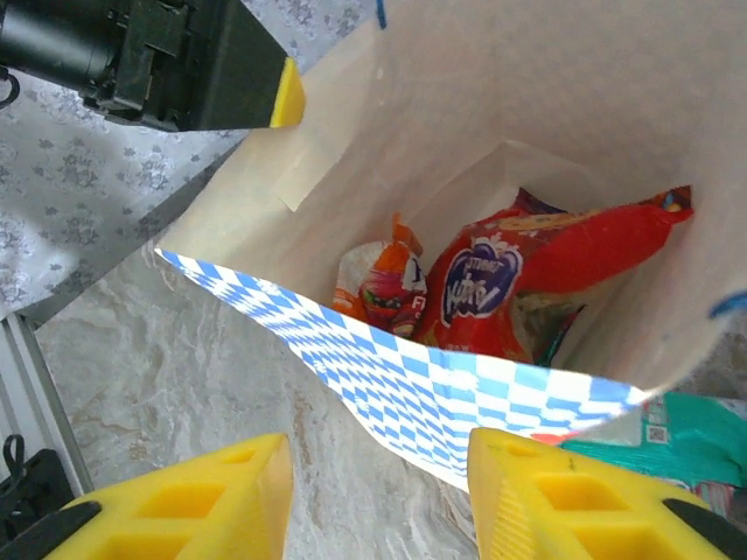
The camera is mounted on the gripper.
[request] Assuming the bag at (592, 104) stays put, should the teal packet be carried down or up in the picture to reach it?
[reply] Up.
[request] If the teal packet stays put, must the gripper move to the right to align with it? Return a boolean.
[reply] True
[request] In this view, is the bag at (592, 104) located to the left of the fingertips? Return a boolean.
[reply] False
